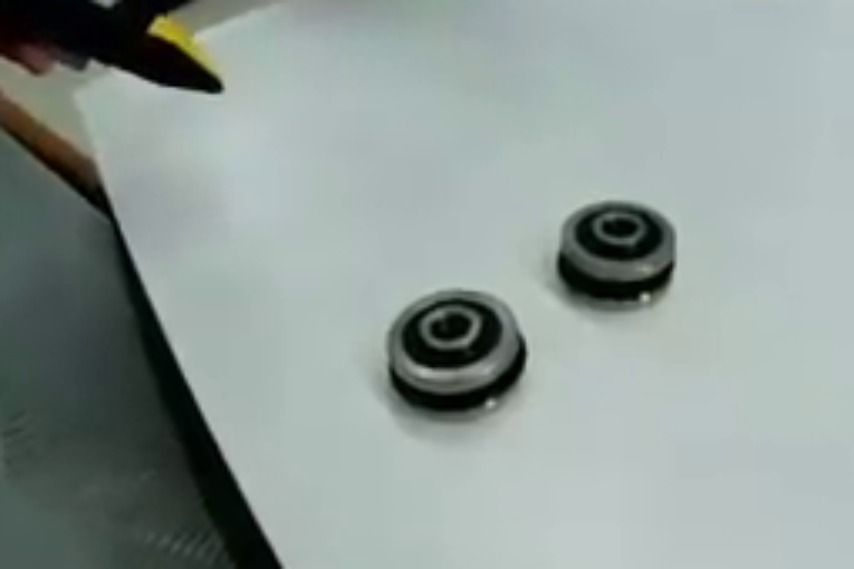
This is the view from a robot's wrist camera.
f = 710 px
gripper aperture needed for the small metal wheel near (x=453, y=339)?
4.2 centimeters
